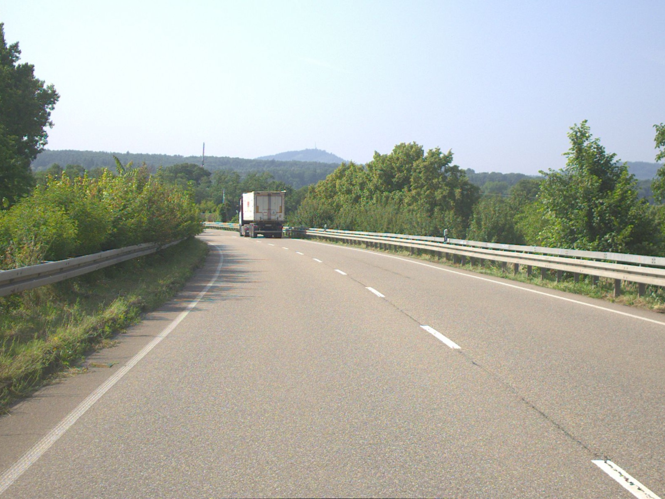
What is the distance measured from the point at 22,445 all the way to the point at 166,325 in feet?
34.3

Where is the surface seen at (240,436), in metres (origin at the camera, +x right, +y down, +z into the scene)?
(-0.66, 1.32, 10.15)

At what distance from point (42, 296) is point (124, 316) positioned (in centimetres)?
115

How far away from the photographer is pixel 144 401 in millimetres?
11988

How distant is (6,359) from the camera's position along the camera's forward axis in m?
12.4

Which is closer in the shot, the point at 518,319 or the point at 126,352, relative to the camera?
the point at 126,352

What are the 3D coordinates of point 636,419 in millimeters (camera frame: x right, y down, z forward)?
(2370, 1318, 11129)

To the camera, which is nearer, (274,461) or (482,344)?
(274,461)

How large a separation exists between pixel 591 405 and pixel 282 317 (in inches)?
426

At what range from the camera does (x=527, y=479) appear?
8524 millimetres

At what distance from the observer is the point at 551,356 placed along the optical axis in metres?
16.2

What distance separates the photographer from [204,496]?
7.98m

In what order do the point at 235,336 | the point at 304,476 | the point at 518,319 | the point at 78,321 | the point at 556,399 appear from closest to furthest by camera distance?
1. the point at 304,476
2. the point at 556,399
3. the point at 78,321
4. the point at 235,336
5. the point at 518,319

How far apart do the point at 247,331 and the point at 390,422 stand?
8.64 m

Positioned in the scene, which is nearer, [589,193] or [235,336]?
[235,336]

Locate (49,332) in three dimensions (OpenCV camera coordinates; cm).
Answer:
(-311, 91, 1565)

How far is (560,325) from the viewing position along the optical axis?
68.6 ft

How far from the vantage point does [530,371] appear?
14.5 meters

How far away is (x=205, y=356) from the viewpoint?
15.9 meters

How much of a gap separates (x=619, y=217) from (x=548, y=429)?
111 feet

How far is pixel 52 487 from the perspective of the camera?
8.23 m

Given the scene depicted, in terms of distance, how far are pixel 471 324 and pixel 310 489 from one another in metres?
12.8

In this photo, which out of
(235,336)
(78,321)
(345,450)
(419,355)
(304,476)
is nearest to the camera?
(304,476)
